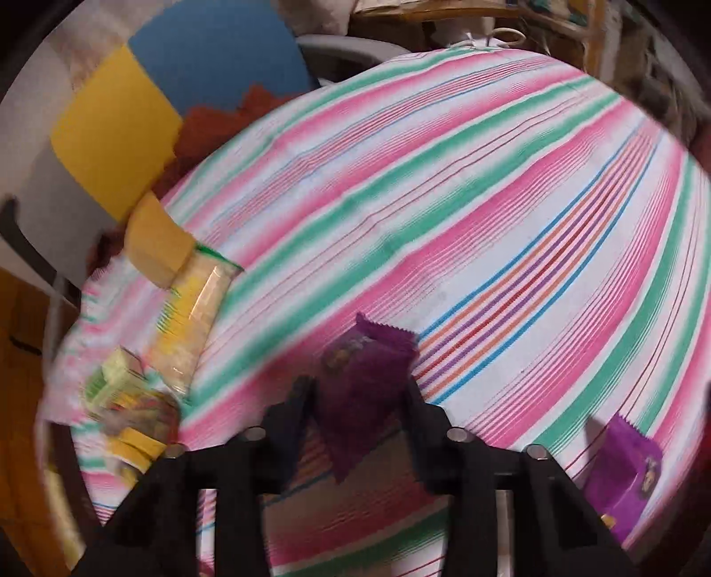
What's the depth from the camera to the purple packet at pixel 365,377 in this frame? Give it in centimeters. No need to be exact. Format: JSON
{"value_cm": 10}

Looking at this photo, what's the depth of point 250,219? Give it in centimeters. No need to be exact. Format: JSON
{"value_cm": 20}

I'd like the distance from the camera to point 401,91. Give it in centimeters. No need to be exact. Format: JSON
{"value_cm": 21}

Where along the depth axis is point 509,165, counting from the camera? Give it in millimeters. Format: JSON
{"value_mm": 154}

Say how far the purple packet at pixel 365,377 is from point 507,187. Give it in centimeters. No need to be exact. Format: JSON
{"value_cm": 15}

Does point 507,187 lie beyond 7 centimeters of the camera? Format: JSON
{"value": true}

